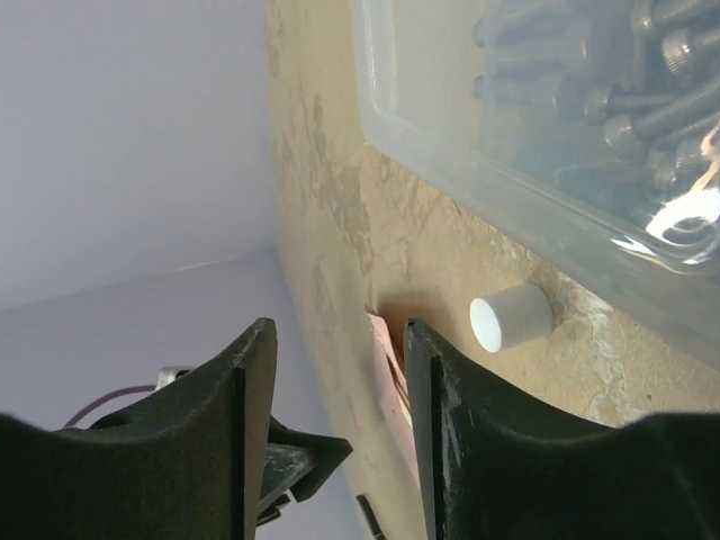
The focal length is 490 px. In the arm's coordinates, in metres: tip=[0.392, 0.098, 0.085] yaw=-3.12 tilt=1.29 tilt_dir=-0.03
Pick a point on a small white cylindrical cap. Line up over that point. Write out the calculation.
Small white cylindrical cap: pixel (510, 314)
Spot straight below the gripper: (508, 322)
Offset right in the image ~ -0.001 m
Offset up in the image ~ 0.002 m
Image right, in the arm's axes = (cos(yaw), sin(yaw)) = (cos(-3.12), sin(-3.12)) = (-1.000, -0.022)
Image up, in the arm's axes = (-sin(yaw), cos(yaw)) = (0.022, -1.000)
Move = offset right * image right + offset up * image up = -0.001 * (-1.000, -0.022) + 0.002 * (0.022, -1.000) = (0.001, -0.002) m
New position = tip + move = (0.392, 0.098) + (0.001, -0.002) = (0.393, 0.096) m
Length of the move = sqrt(0.001**2 + (-0.002)**2) = 0.002 m
Lined up before moving (within 0.02 m)? 0.002 < 0.02, so yes
